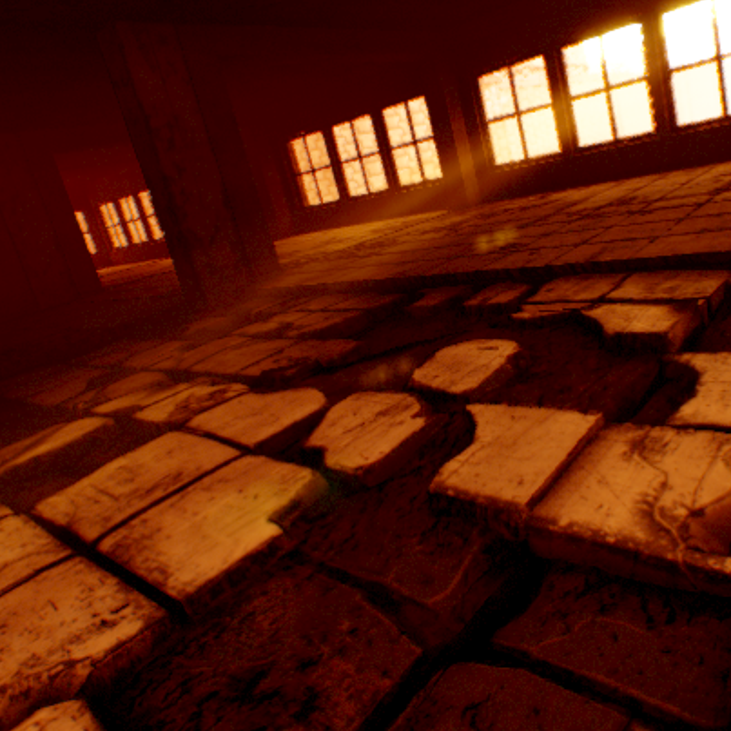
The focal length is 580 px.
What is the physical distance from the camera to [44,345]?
5.87m

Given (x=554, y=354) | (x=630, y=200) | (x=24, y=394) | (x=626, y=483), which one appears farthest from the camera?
(x=630, y=200)

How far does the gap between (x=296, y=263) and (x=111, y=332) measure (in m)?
2.30

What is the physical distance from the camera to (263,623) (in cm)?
142

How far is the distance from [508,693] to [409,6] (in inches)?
287

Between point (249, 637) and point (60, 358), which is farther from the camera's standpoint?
point (60, 358)

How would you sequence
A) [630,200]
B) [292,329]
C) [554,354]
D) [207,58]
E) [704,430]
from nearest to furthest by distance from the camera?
1. [704,430]
2. [554,354]
3. [292,329]
4. [630,200]
5. [207,58]

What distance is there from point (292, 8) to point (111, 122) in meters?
5.38

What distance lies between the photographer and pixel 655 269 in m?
3.03

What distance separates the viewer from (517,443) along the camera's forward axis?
1692mm

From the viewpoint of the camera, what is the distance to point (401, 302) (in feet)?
14.0

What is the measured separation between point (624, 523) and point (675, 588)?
168 millimetres

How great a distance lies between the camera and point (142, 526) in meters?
1.86

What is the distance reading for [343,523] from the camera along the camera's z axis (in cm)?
170

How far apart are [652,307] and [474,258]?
2.19m

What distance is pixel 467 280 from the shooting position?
159 inches

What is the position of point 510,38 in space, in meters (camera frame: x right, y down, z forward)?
(2.10, -4.74, 7.70)

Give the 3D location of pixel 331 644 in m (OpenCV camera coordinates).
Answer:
(-0.06, 0.56, 1.30)

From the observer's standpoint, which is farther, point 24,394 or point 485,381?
point 24,394

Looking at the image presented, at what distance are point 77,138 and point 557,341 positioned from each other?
984 cm

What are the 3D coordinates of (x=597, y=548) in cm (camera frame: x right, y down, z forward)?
(52, 40, 129)

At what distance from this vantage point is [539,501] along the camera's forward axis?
4.82 ft
